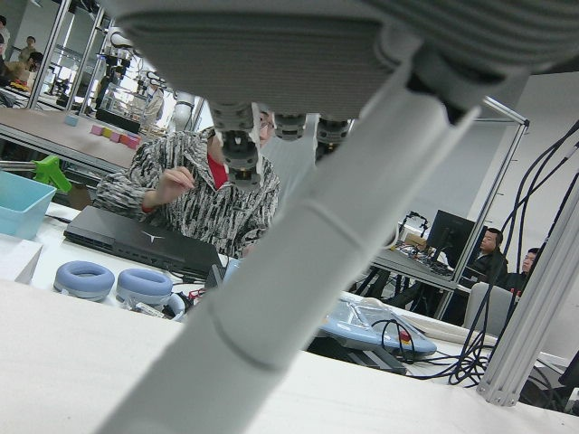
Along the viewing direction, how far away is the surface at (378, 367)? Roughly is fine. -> 73 cm.
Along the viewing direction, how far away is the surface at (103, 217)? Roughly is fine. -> 106 cm.
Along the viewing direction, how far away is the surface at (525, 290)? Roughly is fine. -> 70 cm.
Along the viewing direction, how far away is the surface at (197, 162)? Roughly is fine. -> 131 cm.
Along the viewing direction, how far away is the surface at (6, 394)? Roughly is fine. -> 32 cm.
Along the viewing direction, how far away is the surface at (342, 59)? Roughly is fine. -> 9 cm.
